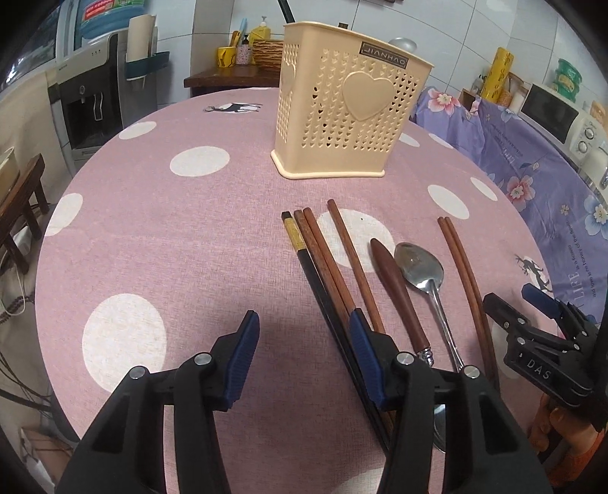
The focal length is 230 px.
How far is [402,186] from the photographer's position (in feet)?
0.864

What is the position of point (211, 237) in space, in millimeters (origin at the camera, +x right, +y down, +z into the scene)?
(-70, -13, 167)

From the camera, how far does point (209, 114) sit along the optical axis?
0.323 metres

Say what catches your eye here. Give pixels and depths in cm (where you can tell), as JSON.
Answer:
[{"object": "wooden-handled utensil", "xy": [395, 288], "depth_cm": 15.6}, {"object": "black chopstick", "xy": [315, 277], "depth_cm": 15.5}, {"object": "metal spoon", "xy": [422, 266], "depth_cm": 17.0}, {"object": "wooden stool", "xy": [22, 198]}, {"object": "cream utensil holder", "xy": [344, 113], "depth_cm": 18.3}, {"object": "water dispenser", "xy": [95, 95]}]

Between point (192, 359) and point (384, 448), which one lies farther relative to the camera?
point (384, 448)

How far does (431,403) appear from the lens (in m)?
0.050

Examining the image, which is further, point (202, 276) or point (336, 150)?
point (336, 150)

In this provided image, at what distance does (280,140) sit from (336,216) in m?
0.105

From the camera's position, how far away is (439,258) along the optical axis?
19.6 centimetres

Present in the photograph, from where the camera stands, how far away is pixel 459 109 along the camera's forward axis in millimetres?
593

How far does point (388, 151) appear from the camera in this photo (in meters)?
0.237

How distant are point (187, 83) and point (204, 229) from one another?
795mm

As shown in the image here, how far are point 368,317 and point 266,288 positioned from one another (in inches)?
2.76

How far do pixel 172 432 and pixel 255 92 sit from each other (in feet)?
1.962

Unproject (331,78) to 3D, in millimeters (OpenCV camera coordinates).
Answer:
(22, -143, 149)

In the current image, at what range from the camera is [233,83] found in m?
0.609

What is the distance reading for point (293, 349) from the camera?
0.128 m

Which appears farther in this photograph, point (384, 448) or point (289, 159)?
point (289, 159)
